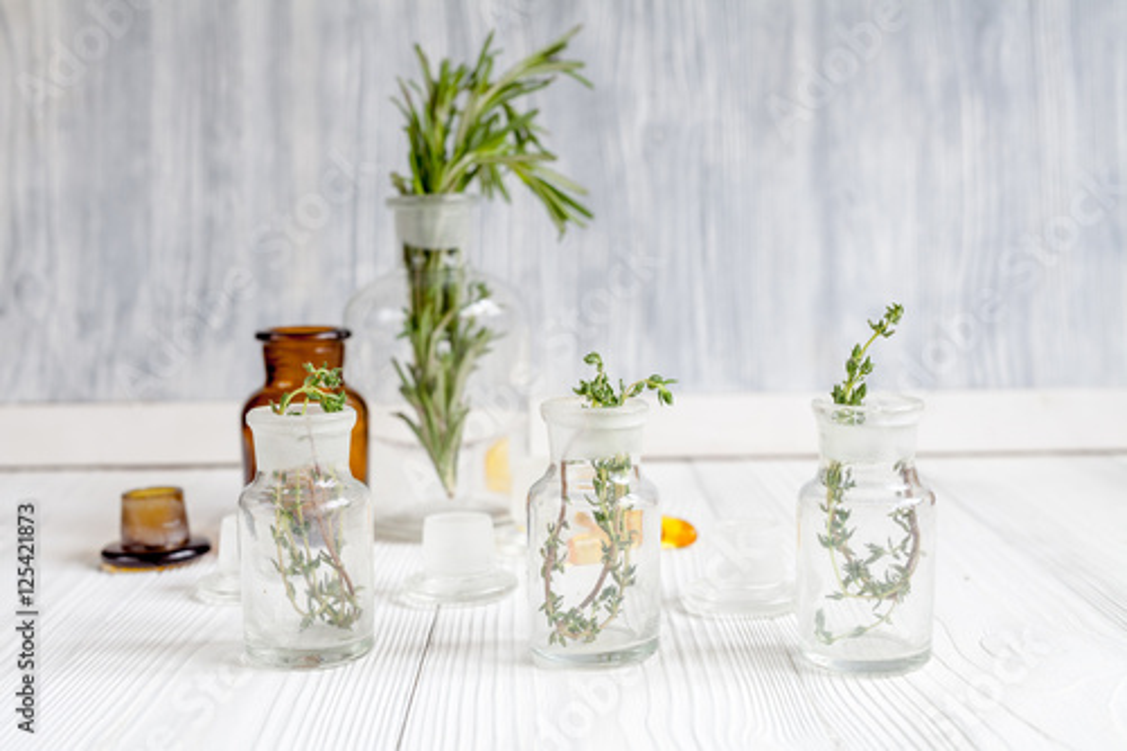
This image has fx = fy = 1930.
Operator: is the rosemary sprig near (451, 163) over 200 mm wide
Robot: No
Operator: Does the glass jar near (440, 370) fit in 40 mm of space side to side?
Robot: No
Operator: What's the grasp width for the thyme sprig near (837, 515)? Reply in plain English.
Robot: Best guess: 25 mm.
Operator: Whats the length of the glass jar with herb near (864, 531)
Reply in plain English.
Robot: My estimate is 103 mm.
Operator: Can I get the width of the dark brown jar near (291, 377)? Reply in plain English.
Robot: It's about 39 mm across.
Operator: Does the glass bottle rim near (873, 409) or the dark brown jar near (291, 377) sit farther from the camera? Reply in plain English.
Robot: The dark brown jar is further.
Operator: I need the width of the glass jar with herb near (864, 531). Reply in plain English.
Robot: Somewhere near 39 mm.
